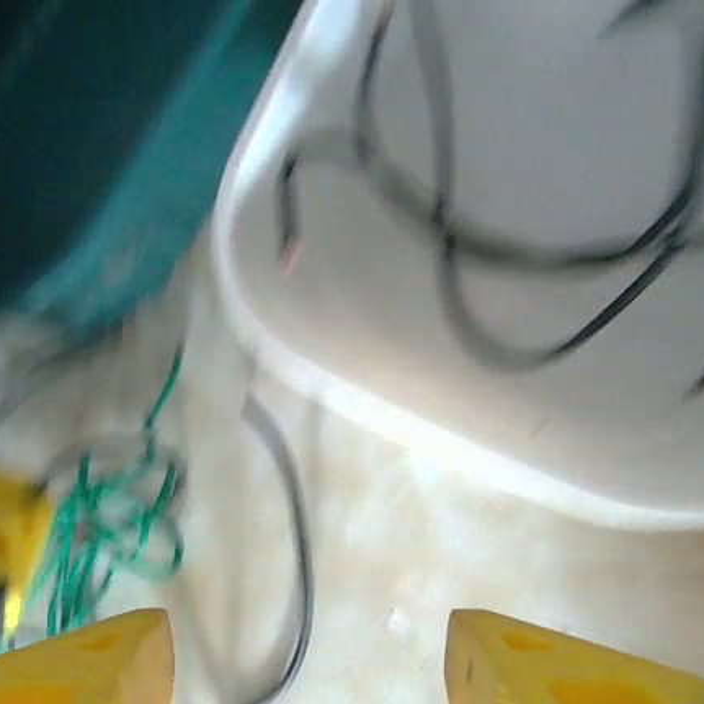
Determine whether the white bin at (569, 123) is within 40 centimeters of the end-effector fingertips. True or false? true
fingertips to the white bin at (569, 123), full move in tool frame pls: 8.8 centimeters to the right, 6.3 centimeters up, 16.2 centimeters forward
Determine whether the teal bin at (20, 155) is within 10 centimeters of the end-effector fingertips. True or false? false
